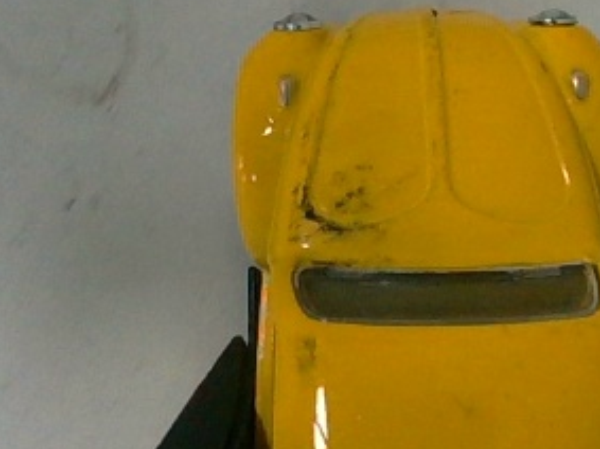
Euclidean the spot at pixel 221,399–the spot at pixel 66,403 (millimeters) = 32
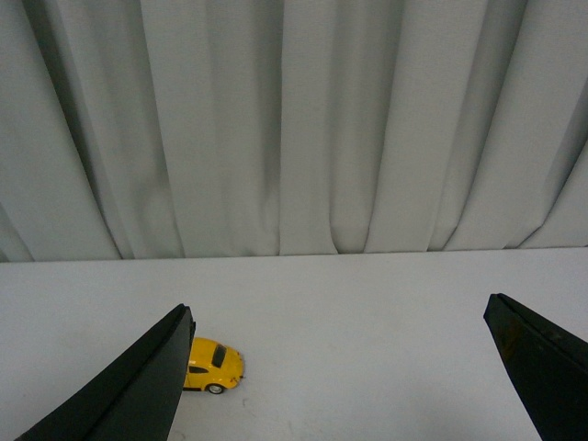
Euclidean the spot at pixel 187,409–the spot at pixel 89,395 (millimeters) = 314
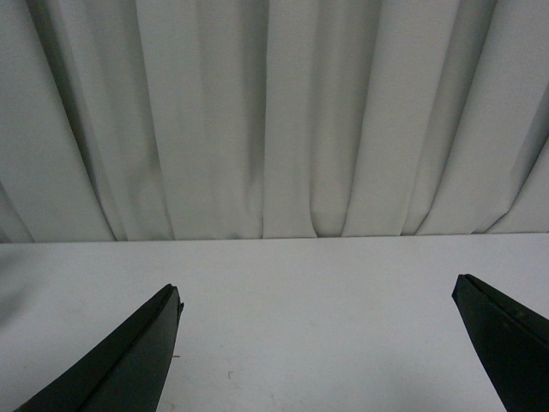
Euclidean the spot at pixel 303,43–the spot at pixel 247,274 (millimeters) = 303
